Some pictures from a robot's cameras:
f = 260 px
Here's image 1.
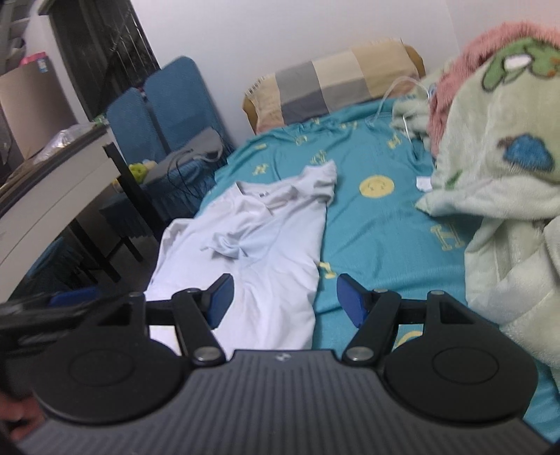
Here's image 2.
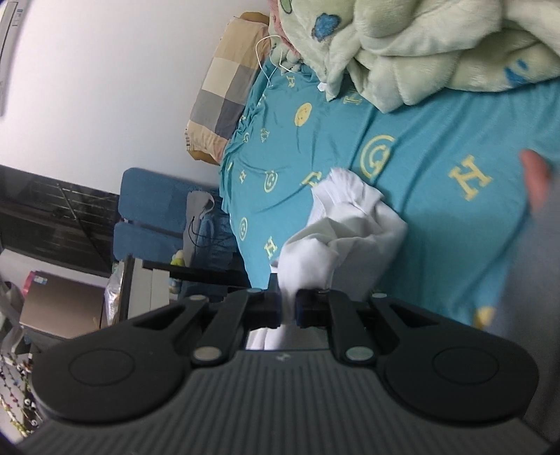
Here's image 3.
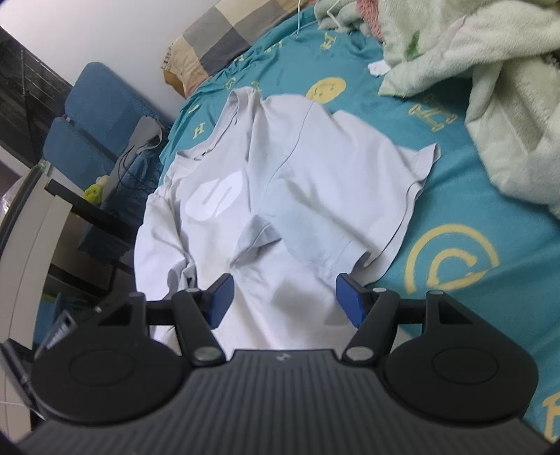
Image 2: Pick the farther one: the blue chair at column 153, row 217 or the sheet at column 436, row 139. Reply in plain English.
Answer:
Probably the blue chair.
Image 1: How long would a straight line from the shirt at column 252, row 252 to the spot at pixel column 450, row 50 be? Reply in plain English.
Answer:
Straight line: 131.7 centimeters.
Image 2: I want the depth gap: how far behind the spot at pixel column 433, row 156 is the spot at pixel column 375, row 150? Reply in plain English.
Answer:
Close to 10.1 centimeters.
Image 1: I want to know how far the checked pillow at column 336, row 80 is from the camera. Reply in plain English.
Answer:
The checked pillow at column 336, row 80 sits about 88.4 centimeters away.
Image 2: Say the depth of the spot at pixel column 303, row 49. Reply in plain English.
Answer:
The depth is 48.2 centimeters.
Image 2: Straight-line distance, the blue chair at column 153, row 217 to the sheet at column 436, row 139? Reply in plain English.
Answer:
roughly 164.0 centimeters
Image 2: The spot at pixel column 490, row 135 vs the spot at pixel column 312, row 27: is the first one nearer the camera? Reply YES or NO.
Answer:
YES
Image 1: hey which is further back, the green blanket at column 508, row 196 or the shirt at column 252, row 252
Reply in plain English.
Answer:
Probably the shirt.
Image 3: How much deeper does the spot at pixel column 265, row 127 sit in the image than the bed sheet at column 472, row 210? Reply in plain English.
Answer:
About 17.4 centimeters.
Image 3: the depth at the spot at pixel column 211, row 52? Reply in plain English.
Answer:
Estimated at 74.1 centimeters.
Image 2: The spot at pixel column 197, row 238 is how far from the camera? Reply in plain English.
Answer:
It's roughly 128.2 centimeters from the lens.
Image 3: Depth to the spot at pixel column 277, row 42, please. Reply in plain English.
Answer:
Looks like 61.3 centimeters.
